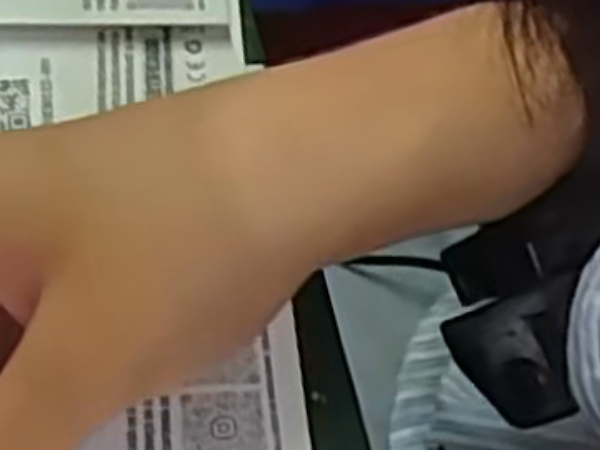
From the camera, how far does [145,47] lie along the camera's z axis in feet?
0.92

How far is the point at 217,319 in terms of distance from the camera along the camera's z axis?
18.6 cm

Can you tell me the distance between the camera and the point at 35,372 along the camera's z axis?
177 mm

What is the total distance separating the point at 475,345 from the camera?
253 mm

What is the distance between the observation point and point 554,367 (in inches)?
9.48

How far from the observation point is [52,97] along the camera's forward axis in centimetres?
27.0

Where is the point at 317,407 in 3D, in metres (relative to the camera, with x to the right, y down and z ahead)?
(0.003, 0.037, 0.240)

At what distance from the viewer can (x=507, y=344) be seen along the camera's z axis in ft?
0.81

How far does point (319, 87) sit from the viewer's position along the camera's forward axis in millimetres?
211

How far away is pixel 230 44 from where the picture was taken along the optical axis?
0.28 m

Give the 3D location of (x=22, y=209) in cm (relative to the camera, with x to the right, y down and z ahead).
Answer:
(-4.4, -0.3, 18.2)

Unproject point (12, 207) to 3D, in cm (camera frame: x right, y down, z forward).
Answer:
(-4.6, -0.3, 18.1)

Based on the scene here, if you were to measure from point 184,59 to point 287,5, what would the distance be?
1.364ft
